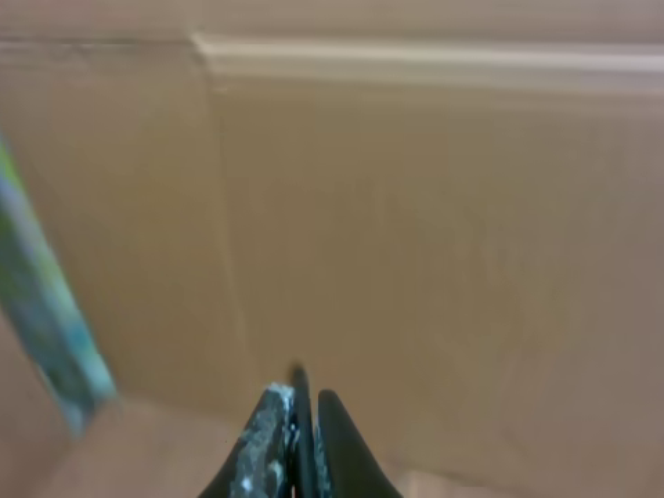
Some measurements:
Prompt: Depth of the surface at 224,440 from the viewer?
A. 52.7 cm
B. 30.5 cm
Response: A

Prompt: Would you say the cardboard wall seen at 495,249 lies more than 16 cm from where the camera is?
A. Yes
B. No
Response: A

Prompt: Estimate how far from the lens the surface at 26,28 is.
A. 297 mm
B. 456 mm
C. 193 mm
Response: A

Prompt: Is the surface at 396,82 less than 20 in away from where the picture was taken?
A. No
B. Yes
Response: B

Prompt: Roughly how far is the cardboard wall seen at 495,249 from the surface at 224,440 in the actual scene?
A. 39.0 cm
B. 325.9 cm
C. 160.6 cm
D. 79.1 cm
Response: A

